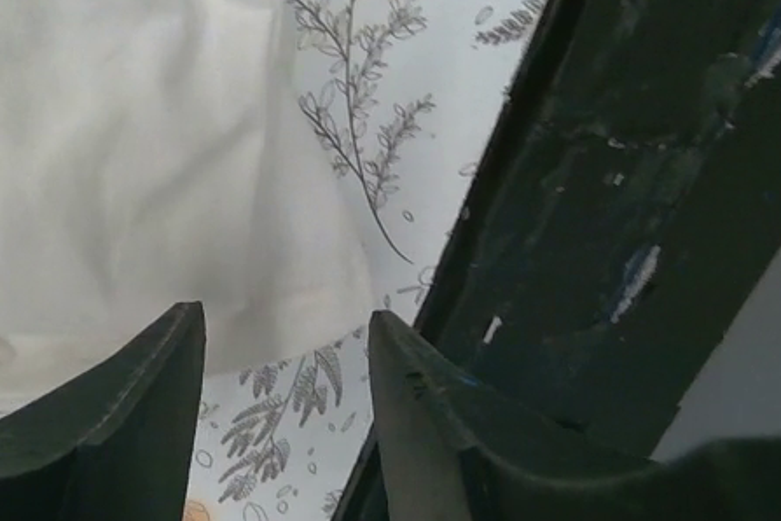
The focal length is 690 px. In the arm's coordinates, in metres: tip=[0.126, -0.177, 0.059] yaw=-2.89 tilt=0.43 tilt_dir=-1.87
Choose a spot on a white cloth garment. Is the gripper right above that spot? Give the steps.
White cloth garment: pixel (27, 131)
Going straight down, the gripper lands at: (262, 264)
Gap right in the image ≈ -0.048 m
Gap up in the image ≈ 0.042 m
Image right, in the arm's axes = (cos(yaw), sin(yaw)) = (cos(-2.89), sin(-2.89)) = (-0.969, -0.249)
Image up, in the arm's axes = (-sin(yaw), cos(yaw)) = (0.249, -0.969)
Move = gap right * image right + gap up * image up = -0.048 * (-0.969, -0.249) + 0.042 * (0.249, -0.969) = (0.057, -0.029) m
Target = tip + move = (0.126, -0.177) + (0.057, -0.029) = (0.183, -0.206) m
Distance to move = sqrt(0.057^2 + (-0.029)^2) = 0.064 m
Lined up (within 0.02 m)? 0.064 >= 0.02, so no
